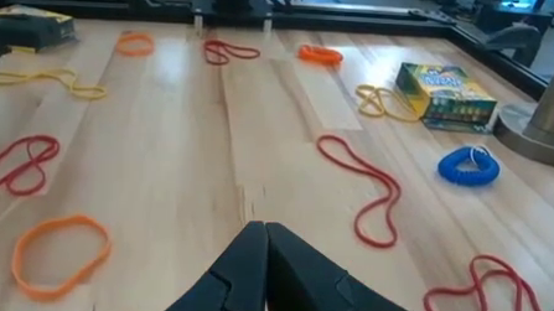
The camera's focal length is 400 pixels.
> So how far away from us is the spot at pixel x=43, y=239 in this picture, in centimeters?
about 23.6 centimeters
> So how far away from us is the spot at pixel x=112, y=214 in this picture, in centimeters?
about 26.3 centimeters
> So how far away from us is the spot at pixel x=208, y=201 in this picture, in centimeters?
about 28.9 centimeters
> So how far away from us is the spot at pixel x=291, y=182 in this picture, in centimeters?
about 32.3 centimeters
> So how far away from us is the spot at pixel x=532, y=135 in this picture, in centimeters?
about 41.0 centimeters
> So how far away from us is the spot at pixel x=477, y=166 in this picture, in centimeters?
about 37.7 centimeters
